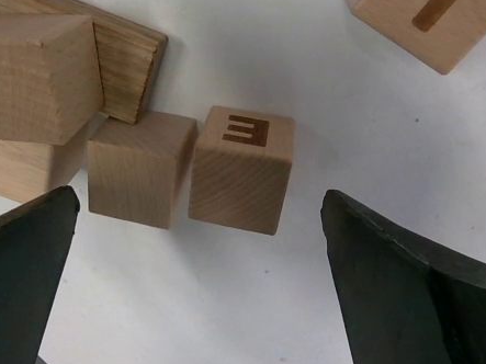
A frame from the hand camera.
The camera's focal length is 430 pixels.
<question>Does the direction the gripper faces take it within 5 centimetres of the tilted cube? True or false?</question>
<answer>false</answer>
<question>In a straight line, how far is the plain block from the fingertips?</question>
<answer>About 2.3 centimetres straight-line.</answer>
